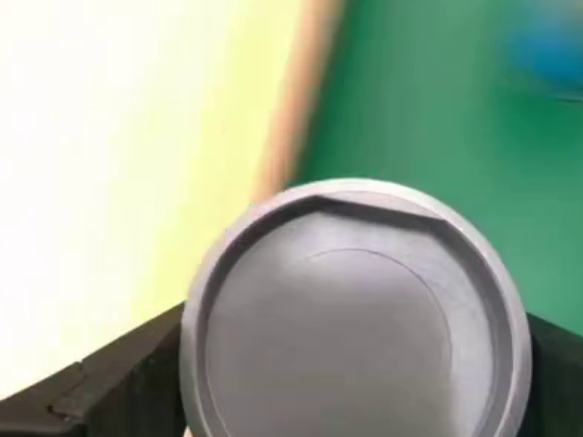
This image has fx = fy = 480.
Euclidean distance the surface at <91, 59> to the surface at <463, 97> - 7.4in
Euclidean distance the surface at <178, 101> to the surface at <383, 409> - 7.1in
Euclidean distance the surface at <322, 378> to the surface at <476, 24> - 9.1in
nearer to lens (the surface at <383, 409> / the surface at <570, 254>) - the surface at <383, 409>
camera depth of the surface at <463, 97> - 9.5in
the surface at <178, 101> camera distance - 8.9in
